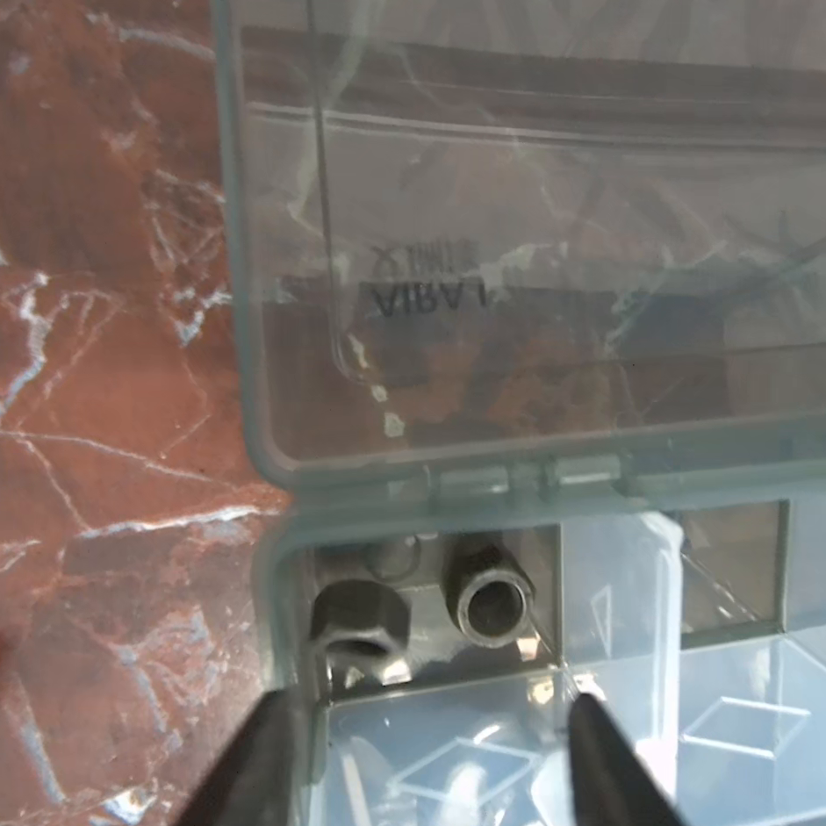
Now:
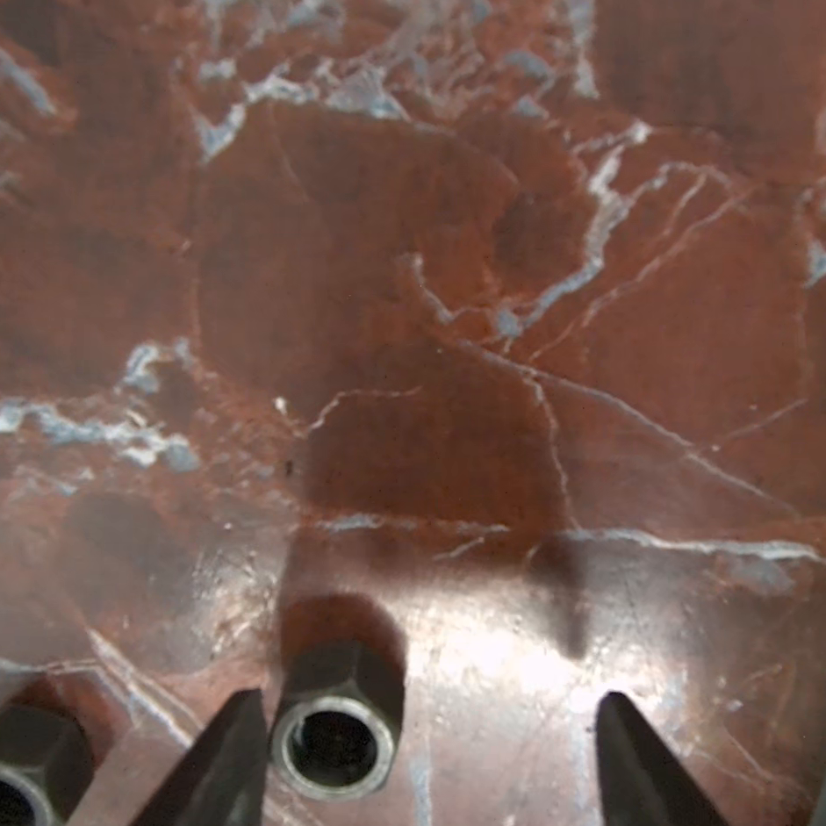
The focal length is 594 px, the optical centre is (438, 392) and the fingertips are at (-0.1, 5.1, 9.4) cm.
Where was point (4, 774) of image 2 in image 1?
out of view
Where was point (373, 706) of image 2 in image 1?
out of view
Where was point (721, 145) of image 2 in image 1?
[95, 277]
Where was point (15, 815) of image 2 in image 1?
out of view
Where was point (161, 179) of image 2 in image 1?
out of view
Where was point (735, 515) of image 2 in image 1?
[193, 496]
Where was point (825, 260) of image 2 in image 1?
[187, 330]
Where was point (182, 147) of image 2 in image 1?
out of view
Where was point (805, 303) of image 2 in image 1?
[185, 357]
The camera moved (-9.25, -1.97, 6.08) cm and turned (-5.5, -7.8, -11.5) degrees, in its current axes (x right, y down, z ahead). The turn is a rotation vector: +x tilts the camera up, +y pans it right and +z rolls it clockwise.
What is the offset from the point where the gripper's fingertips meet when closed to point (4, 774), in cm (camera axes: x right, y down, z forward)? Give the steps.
In image 1: out of view, so can't triangulate
Estimated depth ≈ 9.7 cm
Right of the camera ≈ -7.1 cm
Down from the camera ≈ 5.9 cm
From the fingertips = (right, down, depth) - fingertips = (-7.1, 5.9, 9.7) - (-0.1, 5.1, 9.4) = (-7.0, 0.8, 0.3) cm
Would the fingertips close on that exact spot? no
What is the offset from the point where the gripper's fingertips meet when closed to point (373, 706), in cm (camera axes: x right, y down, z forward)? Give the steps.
In image 1: out of view, so can't triangulate
Estimated depth ≈ 9.7 cm
Right of the camera ≈ -1.1 cm
Down from the camera ≈ 4.8 cm
From the fingertips = (right, down, depth) - fingertips = (-1.1, 4.8, 9.7) - (-0.1, 5.1, 9.4) = (-1.0, -0.3, 0.3) cm
Would the fingertips close on that exact spot? yes
